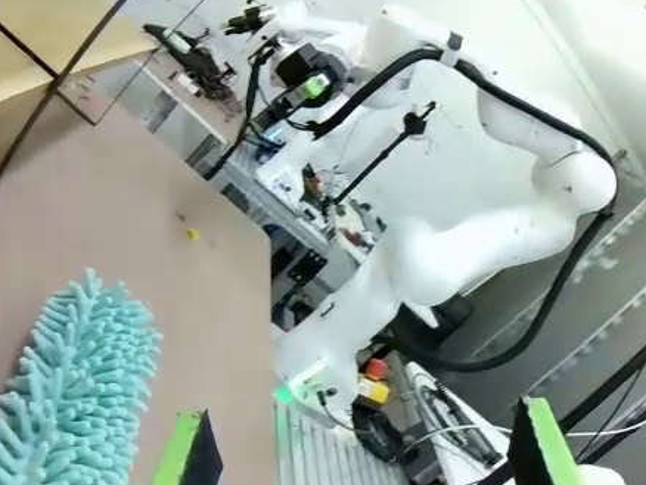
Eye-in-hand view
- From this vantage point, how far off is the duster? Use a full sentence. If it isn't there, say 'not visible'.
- The depth at the duster is 0.33 m.
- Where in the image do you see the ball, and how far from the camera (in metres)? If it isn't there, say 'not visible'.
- not visible
